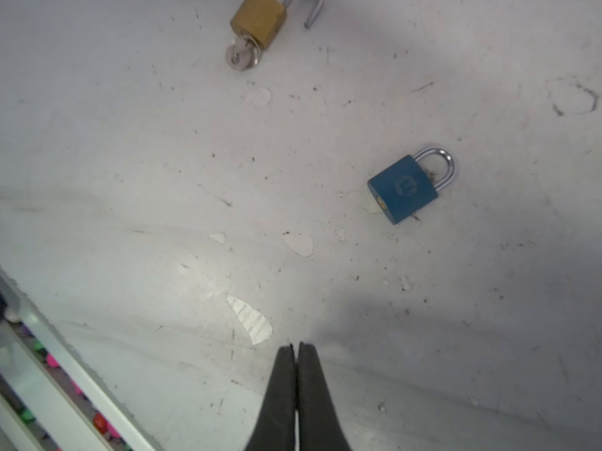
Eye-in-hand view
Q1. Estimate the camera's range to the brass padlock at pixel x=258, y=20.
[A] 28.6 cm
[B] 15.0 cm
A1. [B] 15.0 cm

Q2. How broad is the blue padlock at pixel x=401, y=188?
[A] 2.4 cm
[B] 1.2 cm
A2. [A] 2.4 cm

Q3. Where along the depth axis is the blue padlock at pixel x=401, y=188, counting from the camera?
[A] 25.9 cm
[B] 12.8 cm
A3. [B] 12.8 cm

